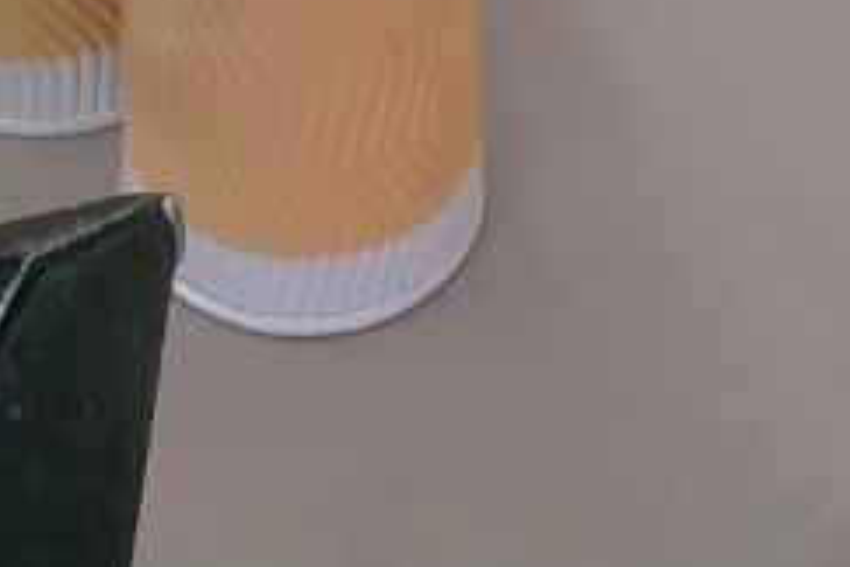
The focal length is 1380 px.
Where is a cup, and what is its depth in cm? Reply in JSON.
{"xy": [302, 1], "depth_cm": 21.4}
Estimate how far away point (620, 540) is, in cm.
24.1
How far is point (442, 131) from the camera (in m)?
0.249
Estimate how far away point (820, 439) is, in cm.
25.9
